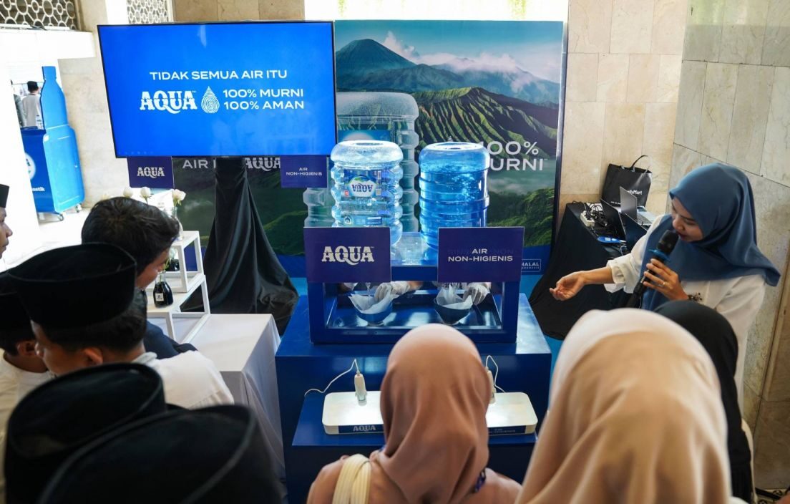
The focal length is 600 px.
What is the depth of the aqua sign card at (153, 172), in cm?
434.0
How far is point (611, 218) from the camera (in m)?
5.160
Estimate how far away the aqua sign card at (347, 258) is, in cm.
272.7
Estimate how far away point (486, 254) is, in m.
2.691
